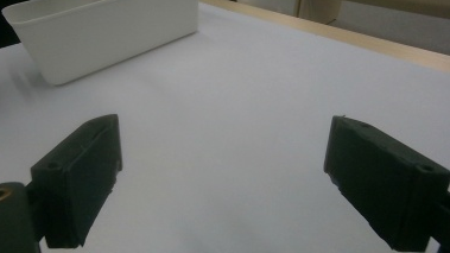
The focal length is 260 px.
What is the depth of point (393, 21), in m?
1.995
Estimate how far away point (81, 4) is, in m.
0.407
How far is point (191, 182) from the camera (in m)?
0.224
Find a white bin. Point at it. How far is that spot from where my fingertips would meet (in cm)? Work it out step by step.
Where the fingertips would meet: at (219, 125), depth ≈ 11.2 cm
White bin: at (83, 30), depth ≈ 33.8 cm
Ahead = object depth - fingertip depth = 33.8 - 11.2 = 22.6 cm
Right of the fingertips ≈ -16.1 cm
Down from the fingertips ≈ -11.2 cm
Distance = sqrt(ahead^2 + right^2 + down^2) = sqrt(22.6^2 + (-16.1)^2 + (-11.2)^2) = 29.9 cm
